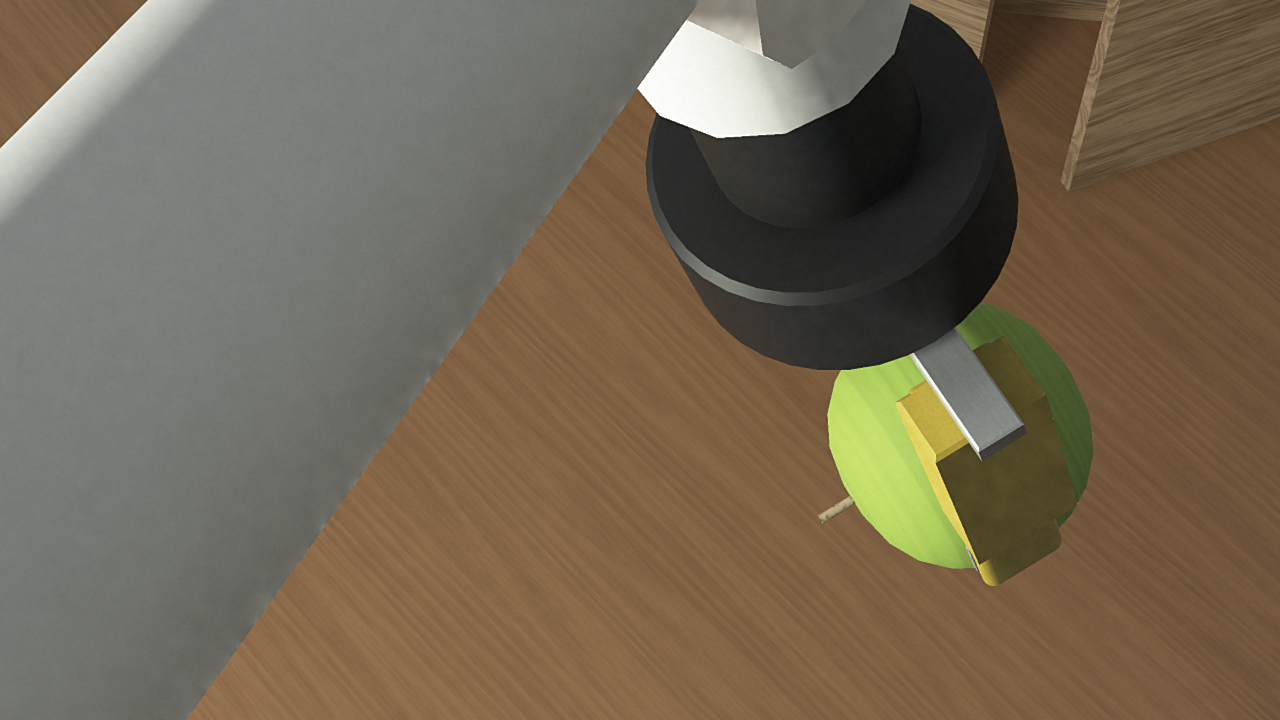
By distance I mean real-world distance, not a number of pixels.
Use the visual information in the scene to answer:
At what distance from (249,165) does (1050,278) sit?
161.3 centimetres

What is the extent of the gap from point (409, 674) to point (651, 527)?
0.716 feet

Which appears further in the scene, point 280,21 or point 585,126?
point 585,126

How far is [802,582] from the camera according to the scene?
5.332ft

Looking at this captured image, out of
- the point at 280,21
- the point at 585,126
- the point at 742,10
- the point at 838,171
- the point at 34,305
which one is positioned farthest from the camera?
the point at 838,171

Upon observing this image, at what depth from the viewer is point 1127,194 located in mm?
1840

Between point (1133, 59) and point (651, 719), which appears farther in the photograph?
point (1133, 59)

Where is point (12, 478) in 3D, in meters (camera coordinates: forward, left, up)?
(0.196, 0.057, -0.011)

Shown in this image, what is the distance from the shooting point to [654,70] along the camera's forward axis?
36.2 centimetres

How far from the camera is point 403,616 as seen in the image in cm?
160.7

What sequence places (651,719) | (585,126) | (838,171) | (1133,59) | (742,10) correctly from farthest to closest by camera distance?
(1133,59) → (651,719) → (838,171) → (742,10) → (585,126)

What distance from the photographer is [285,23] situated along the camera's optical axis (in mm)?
235

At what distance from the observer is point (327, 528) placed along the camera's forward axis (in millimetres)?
1650

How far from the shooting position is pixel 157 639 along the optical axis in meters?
0.204

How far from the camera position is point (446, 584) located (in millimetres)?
1623

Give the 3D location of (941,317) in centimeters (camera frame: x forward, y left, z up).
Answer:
(42.9, -6.0, 0.9)

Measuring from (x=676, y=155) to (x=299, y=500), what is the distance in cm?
22.2

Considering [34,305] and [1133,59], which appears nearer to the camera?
[34,305]

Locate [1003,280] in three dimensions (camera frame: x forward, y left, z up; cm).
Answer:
(178.7, -30.3, 6.6)

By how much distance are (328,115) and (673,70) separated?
13.5 centimetres

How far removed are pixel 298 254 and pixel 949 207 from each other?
0.695 feet

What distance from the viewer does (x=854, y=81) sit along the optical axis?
367 mm

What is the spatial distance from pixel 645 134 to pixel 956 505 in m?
1.438
